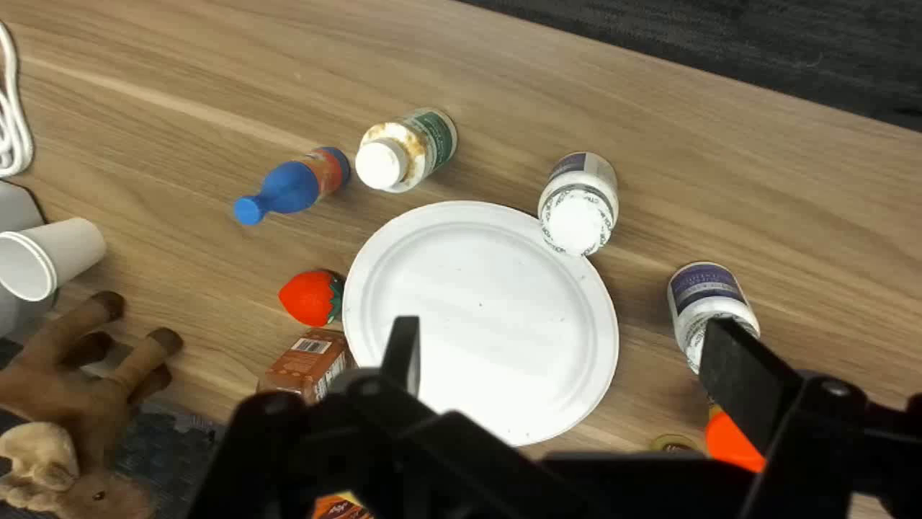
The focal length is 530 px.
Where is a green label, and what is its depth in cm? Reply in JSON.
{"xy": [437, 138], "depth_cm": 33.2}
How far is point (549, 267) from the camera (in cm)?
38.3
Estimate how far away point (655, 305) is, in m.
0.385
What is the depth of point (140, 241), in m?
0.487
